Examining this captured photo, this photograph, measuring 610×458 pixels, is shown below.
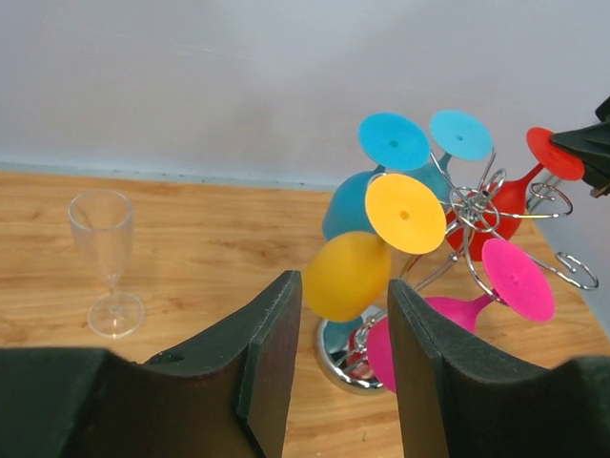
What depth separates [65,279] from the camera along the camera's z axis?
1.901 feet

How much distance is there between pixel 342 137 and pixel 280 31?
0.758ft

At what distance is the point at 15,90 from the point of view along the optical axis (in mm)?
608

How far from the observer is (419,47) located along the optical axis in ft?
2.140

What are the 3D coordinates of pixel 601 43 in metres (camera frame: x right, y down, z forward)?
(0.542, -0.339, 0.697)

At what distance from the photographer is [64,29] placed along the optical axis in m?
0.555

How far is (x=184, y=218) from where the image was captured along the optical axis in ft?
2.277

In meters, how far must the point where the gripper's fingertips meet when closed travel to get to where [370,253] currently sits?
0.235

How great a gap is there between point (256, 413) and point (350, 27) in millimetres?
633

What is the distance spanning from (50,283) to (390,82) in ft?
1.940

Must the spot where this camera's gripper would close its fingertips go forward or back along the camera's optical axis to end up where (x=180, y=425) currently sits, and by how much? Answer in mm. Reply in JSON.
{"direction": "back", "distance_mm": 96}

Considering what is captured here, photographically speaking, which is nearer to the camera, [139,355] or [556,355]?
[139,355]

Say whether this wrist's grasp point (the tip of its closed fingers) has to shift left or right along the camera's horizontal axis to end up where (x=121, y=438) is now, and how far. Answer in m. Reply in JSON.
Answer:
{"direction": "left", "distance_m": 0.031}

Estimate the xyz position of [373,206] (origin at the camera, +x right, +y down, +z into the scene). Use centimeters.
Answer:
(5.4, -1.8, 32.2)

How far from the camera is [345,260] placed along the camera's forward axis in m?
0.384

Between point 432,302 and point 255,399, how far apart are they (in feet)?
1.047

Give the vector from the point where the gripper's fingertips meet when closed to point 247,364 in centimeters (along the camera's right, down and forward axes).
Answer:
(-2.4, 0.4, -7.4)

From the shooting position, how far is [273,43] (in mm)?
612

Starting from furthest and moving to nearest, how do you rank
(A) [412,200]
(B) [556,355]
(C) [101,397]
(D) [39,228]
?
1. (B) [556,355]
2. (D) [39,228]
3. (A) [412,200]
4. (C) [101,397]

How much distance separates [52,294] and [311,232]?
39.3 centimetres

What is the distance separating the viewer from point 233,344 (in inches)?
3.31

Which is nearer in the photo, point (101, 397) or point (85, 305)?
point (101, 397)

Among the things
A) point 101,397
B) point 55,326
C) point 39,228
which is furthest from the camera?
point 39,228

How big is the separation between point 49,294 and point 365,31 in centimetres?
57.4

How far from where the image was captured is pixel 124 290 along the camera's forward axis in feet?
1.936

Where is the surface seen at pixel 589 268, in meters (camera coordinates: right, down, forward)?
(0.657, 0.091, 0.883)
